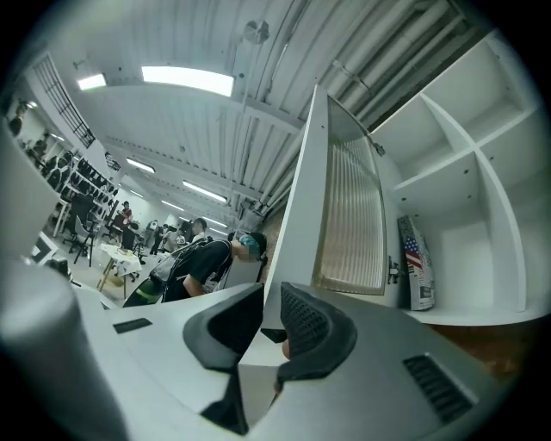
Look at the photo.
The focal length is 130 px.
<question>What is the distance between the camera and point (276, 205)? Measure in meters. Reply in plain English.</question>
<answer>Somewhere near 2.87 meters.</answer>
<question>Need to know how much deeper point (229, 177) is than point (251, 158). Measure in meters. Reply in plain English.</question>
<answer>Close to 0.65 meters.</answer>
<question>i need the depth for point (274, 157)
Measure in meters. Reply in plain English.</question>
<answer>1.96 meters or so.</answer>
